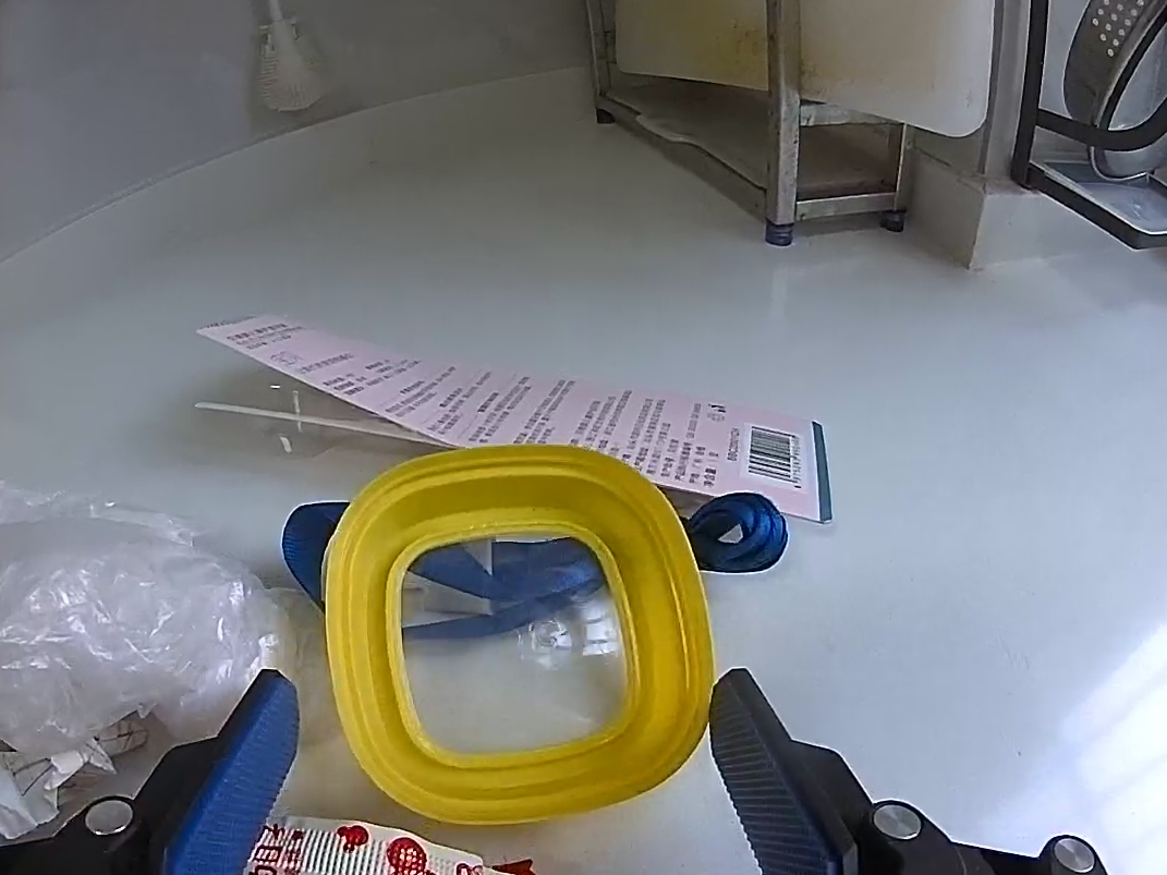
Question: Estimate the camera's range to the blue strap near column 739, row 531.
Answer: 14.6 centimeters

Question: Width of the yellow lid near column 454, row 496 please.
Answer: 7.3 centimeters

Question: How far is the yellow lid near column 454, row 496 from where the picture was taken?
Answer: 13.6 centimeters

